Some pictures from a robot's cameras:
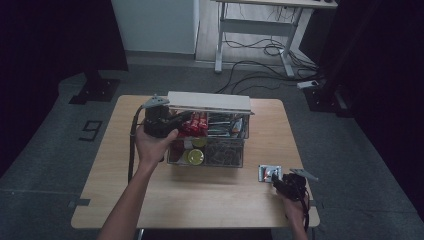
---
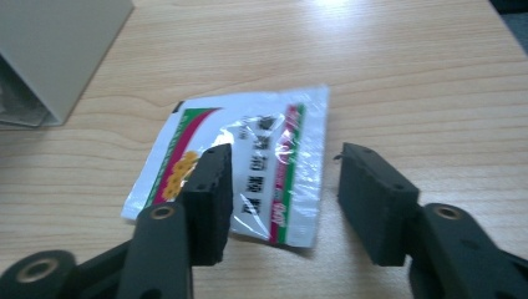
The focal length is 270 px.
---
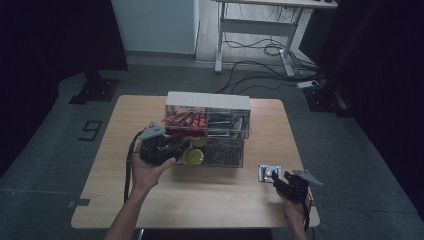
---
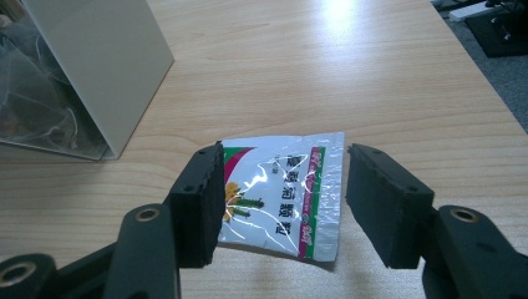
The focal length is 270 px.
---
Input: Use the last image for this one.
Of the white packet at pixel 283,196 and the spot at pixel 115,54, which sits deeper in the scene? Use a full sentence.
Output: Seen from the camera, of the white packet at pixel 283,196 and the spot at pixel 115,54 the further one is the spot at pixel 115,54.
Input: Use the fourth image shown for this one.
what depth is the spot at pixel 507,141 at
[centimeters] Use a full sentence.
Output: The camera is separated from the spot at pixel 507,141 by 14.8 cm.
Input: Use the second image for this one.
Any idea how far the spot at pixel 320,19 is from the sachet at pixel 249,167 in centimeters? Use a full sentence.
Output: The estimated distance from the sachet at pixel 249,167 to the spot at pixel 320,19 is 11.8 cm.
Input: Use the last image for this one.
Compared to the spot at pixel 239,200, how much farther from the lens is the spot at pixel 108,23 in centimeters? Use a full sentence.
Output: Measured from the camera, the spot at pixel 108,23 sits behind the spot at pixel 239,200 by 4.6 cm.
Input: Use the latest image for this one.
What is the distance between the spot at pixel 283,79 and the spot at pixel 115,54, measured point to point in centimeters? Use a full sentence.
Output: Taking depth into account, the spot at pixel 283,79 and the spot at pixel 115,54 are 12.5 cm apart.
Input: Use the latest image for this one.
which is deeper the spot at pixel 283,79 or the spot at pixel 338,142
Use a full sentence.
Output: Between the spot at pixel 283,79 and the spot at pixel 338,142, the object deeper in the scene is the spot at pixel 283,79.
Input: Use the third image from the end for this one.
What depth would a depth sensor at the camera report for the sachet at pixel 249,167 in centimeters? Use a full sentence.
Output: The sachet at pixel 249,167 has a depth from the camera of 11.3 cm.
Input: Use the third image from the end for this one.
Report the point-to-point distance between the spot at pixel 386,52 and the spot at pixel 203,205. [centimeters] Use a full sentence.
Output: The spot at pixel 386,52 and the spot at pixel 203,205 sit about 13.4 cm from each other.
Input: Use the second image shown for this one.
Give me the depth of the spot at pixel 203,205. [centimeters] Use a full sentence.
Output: In camera coordinates, the spot at pixel 203,205 has a depth of 7.0 cm.
